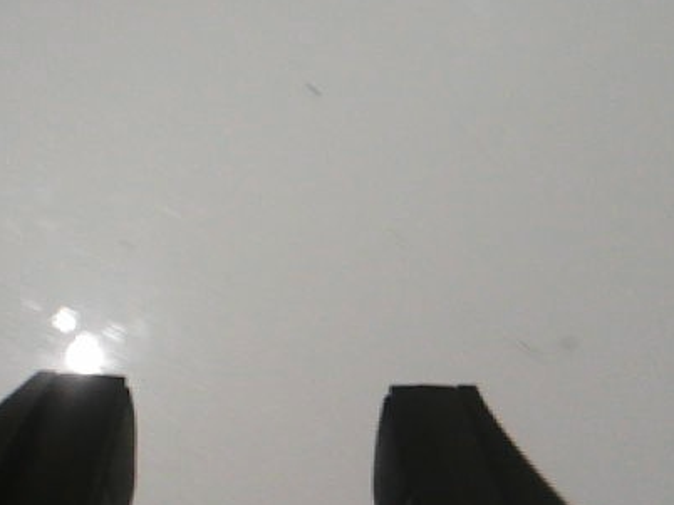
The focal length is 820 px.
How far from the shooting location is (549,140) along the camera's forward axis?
1.817ft

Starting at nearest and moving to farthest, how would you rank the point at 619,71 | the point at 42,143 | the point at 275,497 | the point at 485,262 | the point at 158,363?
the point at 275,497
the point at 158,363
the point at 485,262
the point at 42,143
the point at 619,71

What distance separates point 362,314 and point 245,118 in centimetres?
16.5

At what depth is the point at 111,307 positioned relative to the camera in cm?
48.4

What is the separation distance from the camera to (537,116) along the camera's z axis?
563 mm

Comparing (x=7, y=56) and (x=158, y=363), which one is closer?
(x=158, y=363)

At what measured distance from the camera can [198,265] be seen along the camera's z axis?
0.500m

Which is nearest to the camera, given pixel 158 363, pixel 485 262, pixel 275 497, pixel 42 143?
pixel 275 497

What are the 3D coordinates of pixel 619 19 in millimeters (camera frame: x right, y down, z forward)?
(199, -165, 607)

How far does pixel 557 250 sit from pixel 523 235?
21 mm

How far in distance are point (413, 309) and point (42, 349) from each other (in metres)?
0.219

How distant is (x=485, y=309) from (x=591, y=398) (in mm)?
74

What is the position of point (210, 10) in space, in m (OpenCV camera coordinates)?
(-0.093, -0.178, 0.601)

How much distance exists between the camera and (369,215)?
52.1 cm

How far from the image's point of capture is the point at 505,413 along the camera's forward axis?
0.462 meters

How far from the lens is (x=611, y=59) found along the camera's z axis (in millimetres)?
589

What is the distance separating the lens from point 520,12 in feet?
1.996

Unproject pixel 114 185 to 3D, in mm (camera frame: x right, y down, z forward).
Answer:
(-145, -44, 526)

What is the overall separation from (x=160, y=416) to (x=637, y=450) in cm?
25.7

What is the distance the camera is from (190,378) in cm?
46.4

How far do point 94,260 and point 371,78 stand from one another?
0.228 meters

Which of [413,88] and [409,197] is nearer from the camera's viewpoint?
[409,197]

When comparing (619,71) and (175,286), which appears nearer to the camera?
(175,286)
